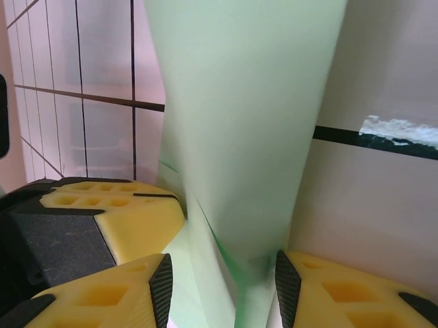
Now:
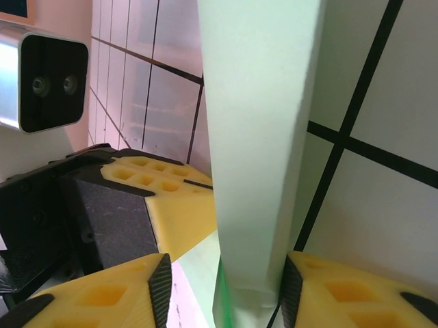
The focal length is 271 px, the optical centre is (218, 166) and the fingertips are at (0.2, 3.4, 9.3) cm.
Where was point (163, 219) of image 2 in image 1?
[118, 234]
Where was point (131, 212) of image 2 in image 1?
[81, 235]
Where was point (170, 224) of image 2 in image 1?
[127, 238]
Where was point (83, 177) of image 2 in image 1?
[20, 210]
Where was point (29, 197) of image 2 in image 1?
out of view
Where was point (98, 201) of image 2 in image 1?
[41, 233]
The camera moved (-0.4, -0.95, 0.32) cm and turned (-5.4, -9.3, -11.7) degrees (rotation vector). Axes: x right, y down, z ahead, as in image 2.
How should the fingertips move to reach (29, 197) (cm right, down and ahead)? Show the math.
Same point in image 1: out of view, so can't triangulate
Depth ≈ 11.3 cm
Right of the camera = (x - centre x) * depth / focal length = (29 - 218) * 11.3 / 271 = -7.9 cm
Down from the camera = (y - centre y) * depth / focal length = (197 - 166) * 11.3 / 271 = 1.3 cm
From the fingertips = (right, down, depth) - fingertips = (-7.9, 1.3, 11.3) - (0.2, 3.4, 9.3) = (-8.1, -2.1, 2.0) cm
Between the fingers? no
